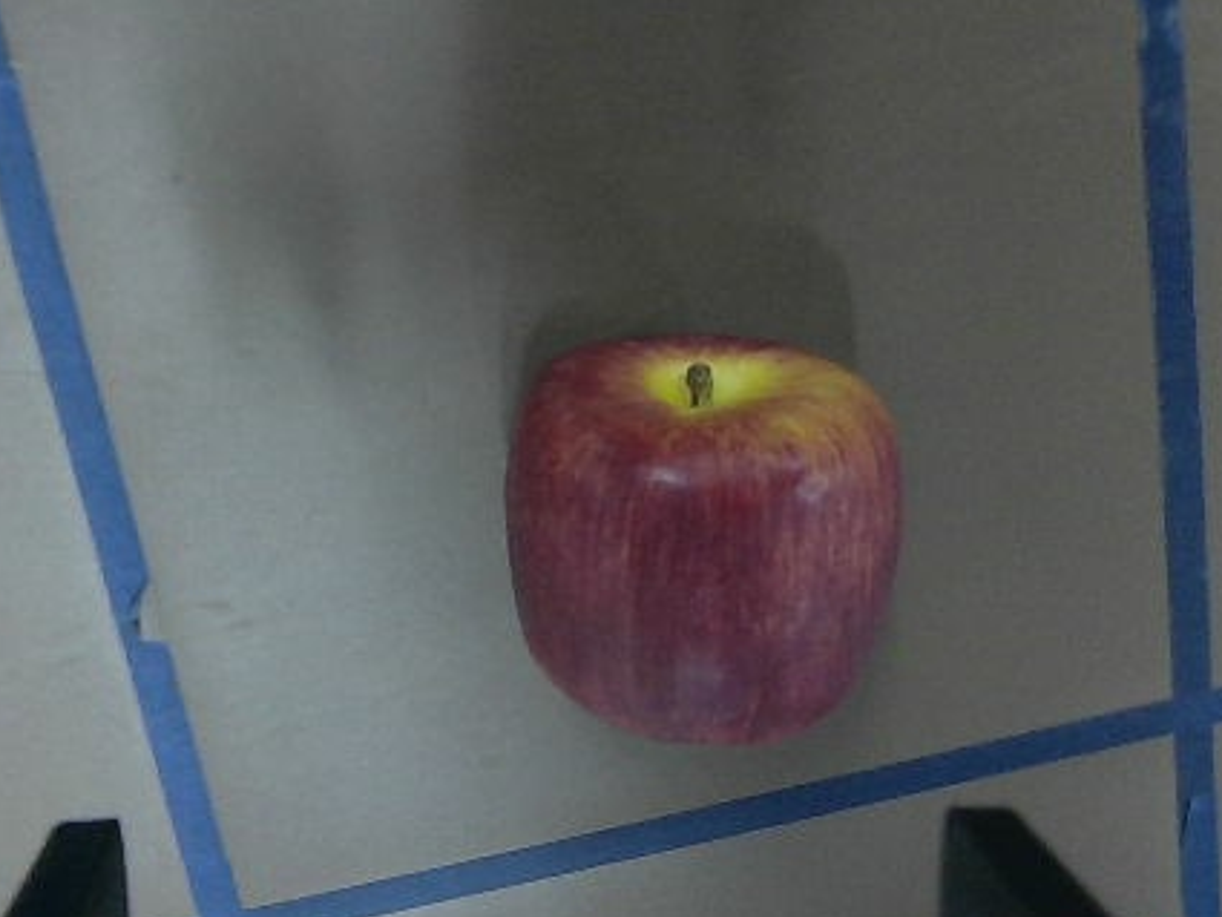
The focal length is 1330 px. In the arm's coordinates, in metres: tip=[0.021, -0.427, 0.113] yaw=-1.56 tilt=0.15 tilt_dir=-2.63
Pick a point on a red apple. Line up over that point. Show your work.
Red apple: pixel (705, 481)
Spot straight below the gripper: (435, 470)
Offset right in the image ≈ 0.041 m
Offset up in the image ≈ 0.020 m
Image right, in the arm's axes = (cos(yaw), sin(yaw)) = (cos(-1.56), sin(-1.56)) = (0.011, -1.000)
Image up, in the arm's axes = (-sin(yaw), cos(yaw)) = (1.000, 0.011)
Move = offset right × image right + offset up × image up = 0.041 × (0.011, -1.000) + 0.020 × (1.000, 0.011) = (0.020, -0.041) m
Target = tip + move = (0.021, -0.427) + (0.020, -0.041) = (0.041, -0.468) m
Length of the move = √(0.020² + (-0.041)²) = 0.046 m
Lined up already (within 0.02 m)? 0.046 ≥ 0.02, so no
